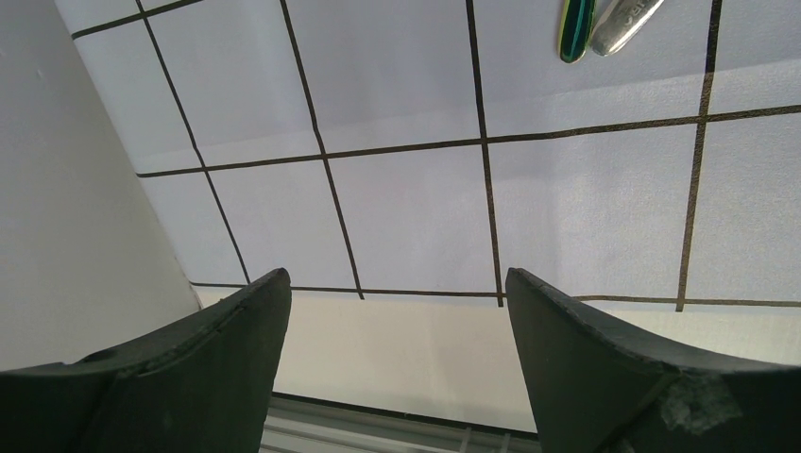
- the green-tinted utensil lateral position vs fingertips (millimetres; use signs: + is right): +65
